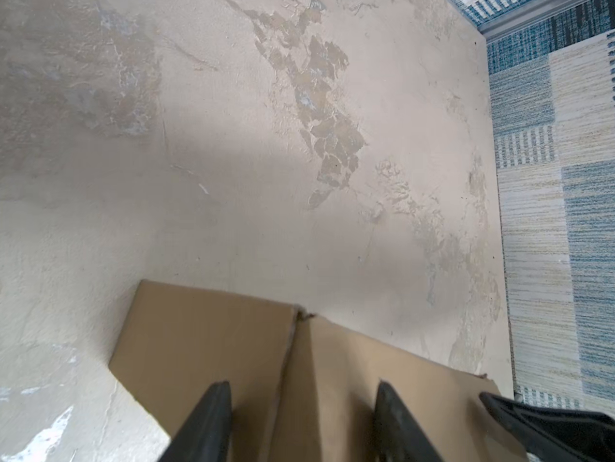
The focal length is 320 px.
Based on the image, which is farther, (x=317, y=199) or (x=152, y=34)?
(x=317, y=199)

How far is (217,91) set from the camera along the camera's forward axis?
0.809ft

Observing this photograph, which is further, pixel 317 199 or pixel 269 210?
pixel 317 199

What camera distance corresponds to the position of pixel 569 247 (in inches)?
25.27

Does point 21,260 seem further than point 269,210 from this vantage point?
No

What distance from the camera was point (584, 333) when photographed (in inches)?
24.88

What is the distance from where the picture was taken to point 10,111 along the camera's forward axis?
0.164 meters

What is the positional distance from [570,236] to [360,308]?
1.767 ft

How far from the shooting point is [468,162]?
0.582 meters

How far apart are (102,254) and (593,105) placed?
31.68 inches

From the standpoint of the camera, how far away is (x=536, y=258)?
68.1cm

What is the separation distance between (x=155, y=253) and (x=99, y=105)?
0.091m

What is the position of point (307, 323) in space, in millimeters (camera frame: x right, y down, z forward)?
(0, 24, 92)

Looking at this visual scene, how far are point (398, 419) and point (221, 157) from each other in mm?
213

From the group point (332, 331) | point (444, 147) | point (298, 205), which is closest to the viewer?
point (332, 331)

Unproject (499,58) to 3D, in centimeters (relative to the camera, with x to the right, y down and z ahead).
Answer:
(42.2, -35.7, 71.0)

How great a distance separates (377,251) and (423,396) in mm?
263

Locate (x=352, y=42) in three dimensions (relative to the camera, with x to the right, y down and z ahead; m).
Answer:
(0.051, -0.203, 0.367)

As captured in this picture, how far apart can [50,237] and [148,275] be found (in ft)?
0.184

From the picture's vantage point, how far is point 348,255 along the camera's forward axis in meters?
0.345

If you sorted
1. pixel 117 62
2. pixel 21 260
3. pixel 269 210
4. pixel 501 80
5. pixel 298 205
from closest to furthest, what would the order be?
pixel 21 260, pixel 117 62, pixel 269 210, pixel 298 205, pixel 501 80

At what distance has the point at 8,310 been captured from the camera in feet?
0.534

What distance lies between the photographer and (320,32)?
1.085 ft
